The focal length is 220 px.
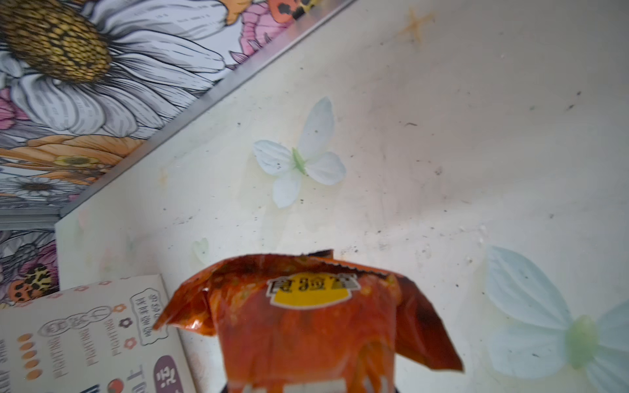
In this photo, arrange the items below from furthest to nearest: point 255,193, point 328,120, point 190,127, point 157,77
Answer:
1. point 190,127
2. point 157,77
3. point 255,193
4. point 328,120

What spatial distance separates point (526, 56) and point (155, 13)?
1.037 feet

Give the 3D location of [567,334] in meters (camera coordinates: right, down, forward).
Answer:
(0.166, 0.075, 0.140)

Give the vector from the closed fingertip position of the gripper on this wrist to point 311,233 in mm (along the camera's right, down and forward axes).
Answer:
(4, -26, 132)

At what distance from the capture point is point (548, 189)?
144mm

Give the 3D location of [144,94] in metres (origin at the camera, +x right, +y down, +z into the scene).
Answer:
(-0.228, -0.149, 0.305)

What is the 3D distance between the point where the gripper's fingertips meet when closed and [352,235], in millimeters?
123

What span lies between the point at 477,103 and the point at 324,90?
13.0 centimetres

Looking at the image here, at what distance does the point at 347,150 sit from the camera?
0.687 feet

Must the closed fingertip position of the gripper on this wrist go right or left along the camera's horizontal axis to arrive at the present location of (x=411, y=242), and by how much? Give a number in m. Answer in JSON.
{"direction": "right", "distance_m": 0.086}

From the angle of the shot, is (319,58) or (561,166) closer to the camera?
(561,166)

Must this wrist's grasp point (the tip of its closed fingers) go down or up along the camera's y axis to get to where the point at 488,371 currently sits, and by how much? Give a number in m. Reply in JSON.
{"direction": "down", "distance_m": 0.060}

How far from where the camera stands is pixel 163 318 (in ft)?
0.331

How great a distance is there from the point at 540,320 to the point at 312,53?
0.914ft

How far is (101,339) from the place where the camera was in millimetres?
252

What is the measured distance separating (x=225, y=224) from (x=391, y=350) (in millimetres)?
259

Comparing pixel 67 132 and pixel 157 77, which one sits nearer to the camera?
pixel 157 77

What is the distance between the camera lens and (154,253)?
1.200 feet

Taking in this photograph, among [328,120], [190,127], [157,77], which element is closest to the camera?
[328,120]

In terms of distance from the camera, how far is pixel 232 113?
0.282 meters

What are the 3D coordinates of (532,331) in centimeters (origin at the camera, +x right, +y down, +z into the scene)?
(15.1, 7.8, 14.8)

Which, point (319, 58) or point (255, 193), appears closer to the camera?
point (319, 58)

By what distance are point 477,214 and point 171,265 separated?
392mm

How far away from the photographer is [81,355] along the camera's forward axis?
0.230 meters

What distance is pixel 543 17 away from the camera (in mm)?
146

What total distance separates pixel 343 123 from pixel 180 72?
23.2 cm

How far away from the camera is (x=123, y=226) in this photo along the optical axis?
1.360 feet
